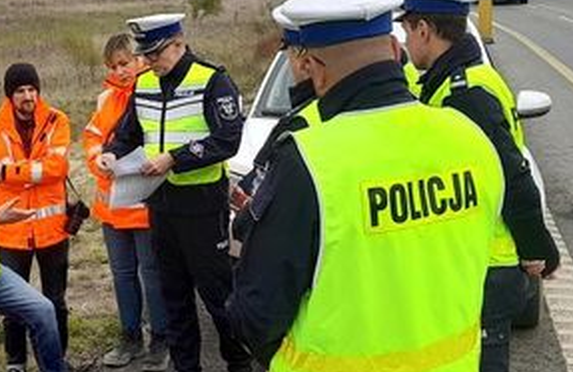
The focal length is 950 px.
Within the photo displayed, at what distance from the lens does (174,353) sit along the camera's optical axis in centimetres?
489

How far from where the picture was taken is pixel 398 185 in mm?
2275

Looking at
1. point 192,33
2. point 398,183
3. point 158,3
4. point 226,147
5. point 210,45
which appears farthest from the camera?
point 158,3

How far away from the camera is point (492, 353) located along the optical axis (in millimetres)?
3350

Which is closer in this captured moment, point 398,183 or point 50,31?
point 398,183

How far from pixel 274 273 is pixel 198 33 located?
31.5 metres

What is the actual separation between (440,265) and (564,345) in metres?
3.50

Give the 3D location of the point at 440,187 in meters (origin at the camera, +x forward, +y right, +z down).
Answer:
(2.36, 0.37, 0.00)

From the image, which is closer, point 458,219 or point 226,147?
point 458,219

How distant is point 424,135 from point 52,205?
10.4ft

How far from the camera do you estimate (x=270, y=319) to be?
91.0 inches

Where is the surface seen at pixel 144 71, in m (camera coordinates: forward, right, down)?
(5.11, -0.77, -0.62)

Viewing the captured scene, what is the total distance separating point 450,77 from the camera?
3.52 metres

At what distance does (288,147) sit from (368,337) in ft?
1.60

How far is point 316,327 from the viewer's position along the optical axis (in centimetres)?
230

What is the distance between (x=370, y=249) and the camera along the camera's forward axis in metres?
2.26

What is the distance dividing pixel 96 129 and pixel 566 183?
574 centimetres

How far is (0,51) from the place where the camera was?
31.8 meters

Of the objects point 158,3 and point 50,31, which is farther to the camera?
point 158,3

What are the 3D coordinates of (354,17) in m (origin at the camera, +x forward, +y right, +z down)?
(2.40, 0.16, -0.42)

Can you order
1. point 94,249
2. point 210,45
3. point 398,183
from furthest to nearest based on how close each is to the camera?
1. point 210,45
2. point 94,249
3. point 398,183

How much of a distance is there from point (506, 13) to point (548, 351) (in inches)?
1247

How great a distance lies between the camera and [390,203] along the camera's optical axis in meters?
2.27
